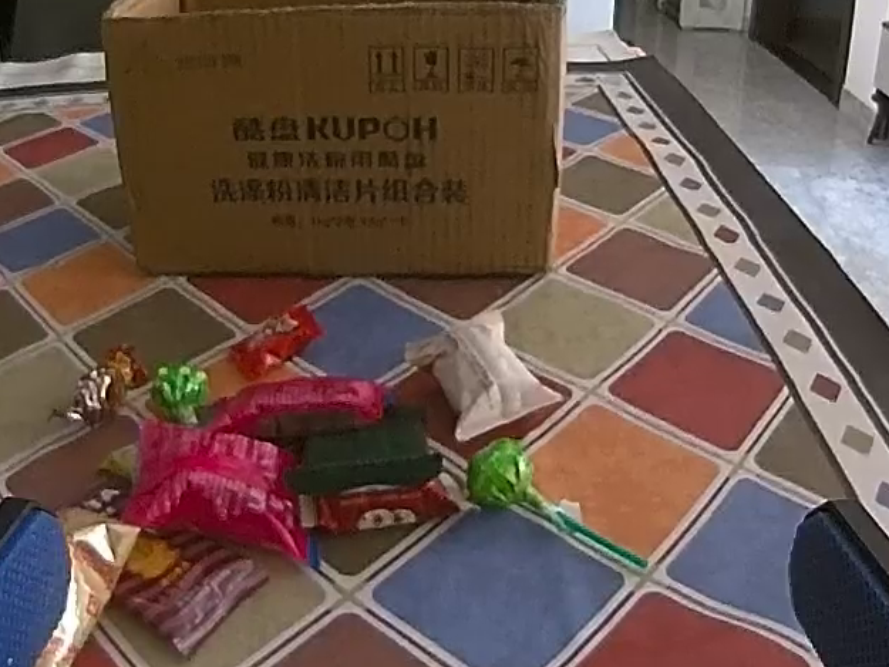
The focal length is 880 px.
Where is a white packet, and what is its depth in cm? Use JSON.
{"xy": [491, 381], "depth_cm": 35.4}
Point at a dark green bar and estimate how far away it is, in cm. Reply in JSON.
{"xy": [366, 455], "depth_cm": 30.6}
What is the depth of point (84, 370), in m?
0.400
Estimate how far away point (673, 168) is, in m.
0.593
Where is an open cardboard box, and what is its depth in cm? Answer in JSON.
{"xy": [337, 114], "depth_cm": 42.3}
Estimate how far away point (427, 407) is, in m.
0.377
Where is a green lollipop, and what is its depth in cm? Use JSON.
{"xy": [505, 477], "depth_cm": 31.1}
